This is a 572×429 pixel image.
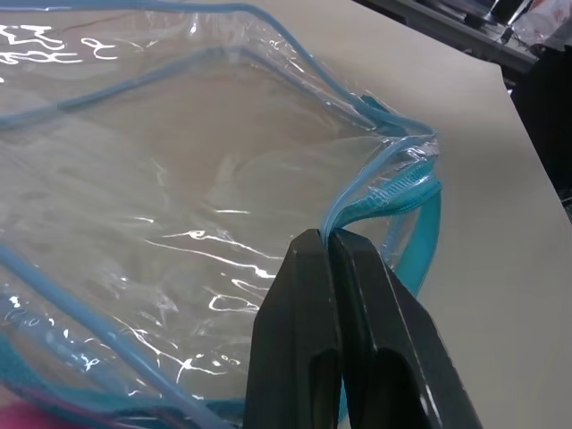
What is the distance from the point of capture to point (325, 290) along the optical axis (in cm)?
6.5

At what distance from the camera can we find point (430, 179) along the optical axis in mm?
113

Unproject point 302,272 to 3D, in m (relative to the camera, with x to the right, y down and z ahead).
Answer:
(0.004, 0.011, 0.069)

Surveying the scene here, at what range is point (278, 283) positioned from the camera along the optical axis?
0.071m

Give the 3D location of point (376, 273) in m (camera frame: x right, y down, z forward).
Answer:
(0.019, 0.012, 0.071)

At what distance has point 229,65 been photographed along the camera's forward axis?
0.775 ft

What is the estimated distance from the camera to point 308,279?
6.7 cm

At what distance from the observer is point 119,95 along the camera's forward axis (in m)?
0.191

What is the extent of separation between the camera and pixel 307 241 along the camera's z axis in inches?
3.17

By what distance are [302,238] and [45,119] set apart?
151 mm

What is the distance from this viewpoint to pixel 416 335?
0.060 metres

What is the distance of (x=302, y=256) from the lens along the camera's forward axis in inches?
2.89

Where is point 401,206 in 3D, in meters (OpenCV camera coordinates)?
(0.035, -0.003, 0.105)
